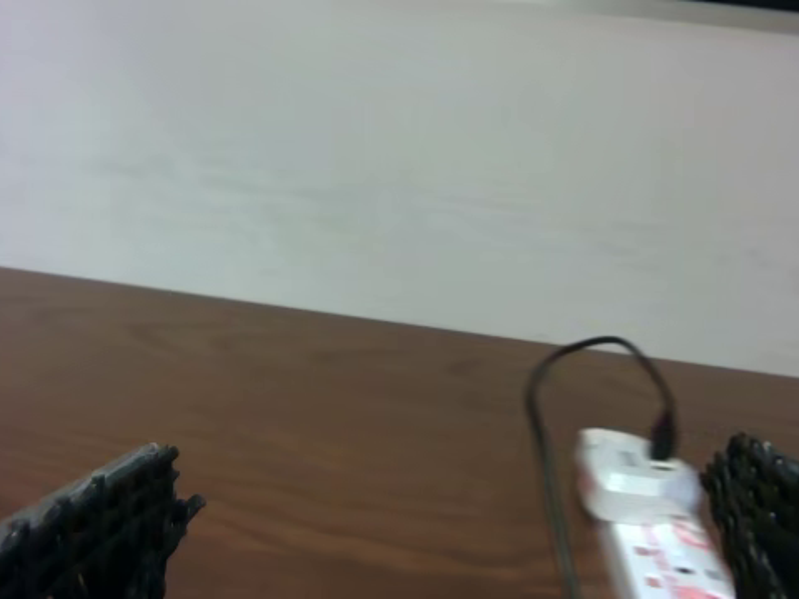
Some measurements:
Question: Left or right of the claw is the white adaptor?
Answer: Right.

Question: How far forward, along the gripper's axis, is the white adaptor from the tips of the jaws, in inches?
Answer: 7.5 inches.

